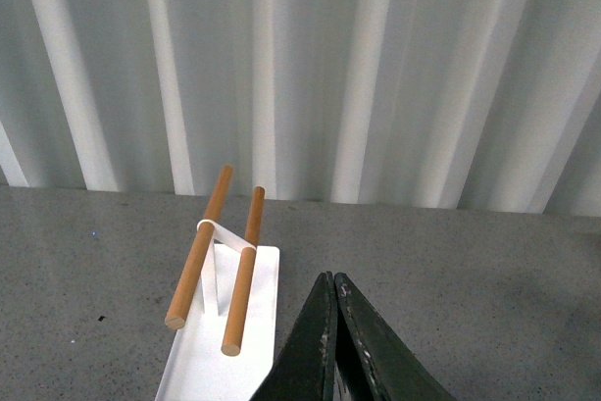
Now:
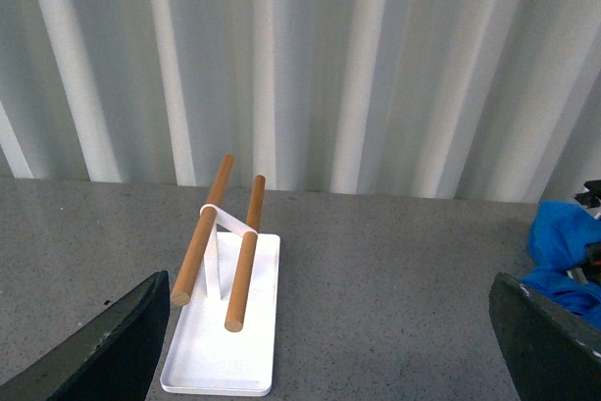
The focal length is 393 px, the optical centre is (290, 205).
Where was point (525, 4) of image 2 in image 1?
[531, 12]
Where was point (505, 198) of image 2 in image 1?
[508, 208]
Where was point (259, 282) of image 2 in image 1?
[258, 297]
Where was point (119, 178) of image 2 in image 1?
[115, 187]
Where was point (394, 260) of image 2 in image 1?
[396, 273]
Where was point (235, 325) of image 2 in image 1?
[232, 350]
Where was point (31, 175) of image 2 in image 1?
[26, 183]
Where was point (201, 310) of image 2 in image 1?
[198, 326]
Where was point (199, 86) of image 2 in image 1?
[198, 95]
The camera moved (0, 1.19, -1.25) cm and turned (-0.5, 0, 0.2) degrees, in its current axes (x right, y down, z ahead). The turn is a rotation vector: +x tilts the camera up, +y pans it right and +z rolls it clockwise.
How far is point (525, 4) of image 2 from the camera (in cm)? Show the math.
Same point in image 1: (531, 12)
Lens distortion: small
Corrected for the turn = (531, 12) rotated by (0.5, 0, -0.2) degrees = (531, 7)
Parallax in x = 531 − 525 = 6 px, too small to triangulate
Depth by eye ≈ 55.1 cm
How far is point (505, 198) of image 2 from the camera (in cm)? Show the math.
Same point in image 1: (508, 208)
Lens distortion: small
Corrected for the turn = (508, 208) rotated by (0.5, 0, -0.2) degrees = (508, 204)
Parallax in y = 204 − 198 = 6 px, too small to triangulate
Depth by eye ≈ 71.2 cm
